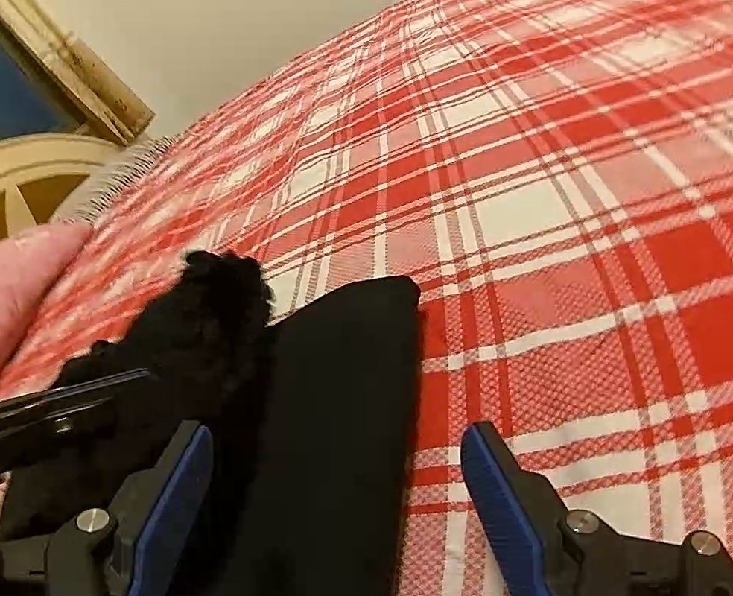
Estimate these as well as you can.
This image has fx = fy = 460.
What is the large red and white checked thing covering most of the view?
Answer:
a plaid bed sheet
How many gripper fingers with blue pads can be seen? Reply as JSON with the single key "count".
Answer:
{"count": 2}
Find which of the spot at pixel (167, 36) and the spot at (322, 467) lies farther from the camera.
Answer:
spot at pixel (167, 36)
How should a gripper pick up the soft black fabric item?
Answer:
Pinch a fold and lift gently
what's the real distance the spot at pixel (191, 56) to the spot at (322, 467)
Measure in cm.
Answer:
211
